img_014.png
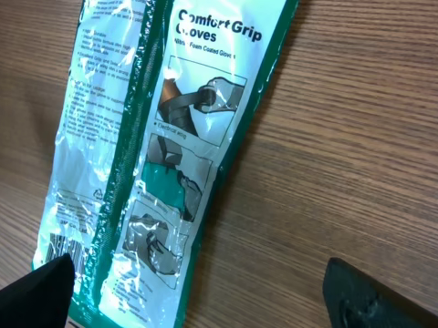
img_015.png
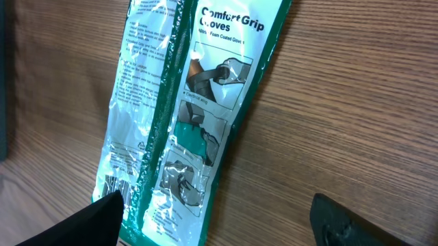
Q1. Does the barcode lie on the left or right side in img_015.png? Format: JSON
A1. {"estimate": "left"}

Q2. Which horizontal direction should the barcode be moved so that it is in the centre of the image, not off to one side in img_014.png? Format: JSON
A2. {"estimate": "right"}

